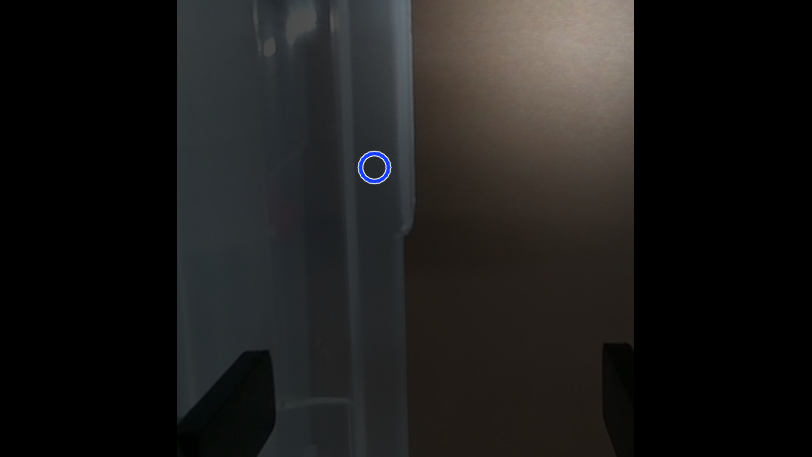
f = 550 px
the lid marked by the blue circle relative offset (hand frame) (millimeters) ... left: 44, up: 35, forward: 148
